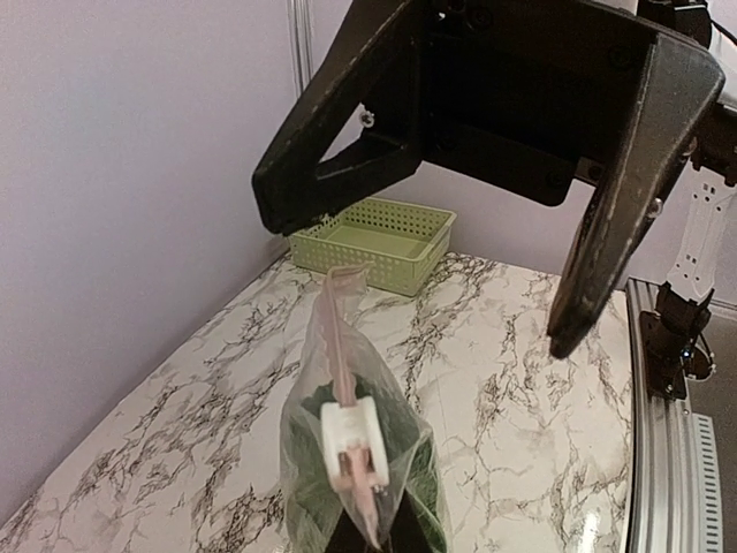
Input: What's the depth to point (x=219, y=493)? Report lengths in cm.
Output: about 39.4 centimeters
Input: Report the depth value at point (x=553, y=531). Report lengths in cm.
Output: about 33.3 centimeters
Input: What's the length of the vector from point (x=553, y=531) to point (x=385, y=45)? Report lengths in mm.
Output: about 454 millimeters
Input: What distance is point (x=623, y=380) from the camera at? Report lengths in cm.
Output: about 49.1 centimeters
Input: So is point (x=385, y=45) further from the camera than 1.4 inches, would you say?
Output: yes
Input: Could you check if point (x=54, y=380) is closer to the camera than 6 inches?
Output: no
